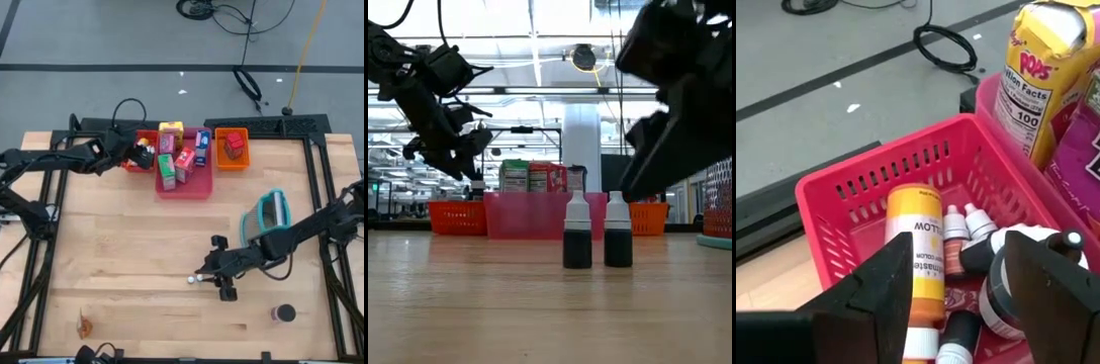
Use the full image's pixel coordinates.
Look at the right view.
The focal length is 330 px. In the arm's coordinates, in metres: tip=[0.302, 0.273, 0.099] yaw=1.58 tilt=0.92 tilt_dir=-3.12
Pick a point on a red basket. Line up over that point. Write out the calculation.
Red basket: pixel (853, 192)
Going straight down, the gripper lands at: (948, 296)
Error right in the picture ≈ -0.055 m
Error up in the picture ≈ 0.062 m
Picture right, in the arm's axes = (cos(yaw), sin(yaw)) = (cos(1.58), sin(1.58)) = (-0.009, 1.000)
Picture up, in the arm's axes = (-sin(yaw), cos(yaw)) = (-1.000, -0.009)
Move = error right × picture right + error up × picture up = -0.055 × (-0.009, 1.000) + 0.062 × (-1.000, -0.009) = (-0.062, -0.056) m
Goal = tip + move = (0.302, 0.273) + (-0.062, -0.056) = (0.240, 0.217) m
Length of the move = √((-0.062)² + (-0.056)²) = 0.084 m
Lined up before the move (within 0.02 m)? 0.084 ≥ 0.02, so no
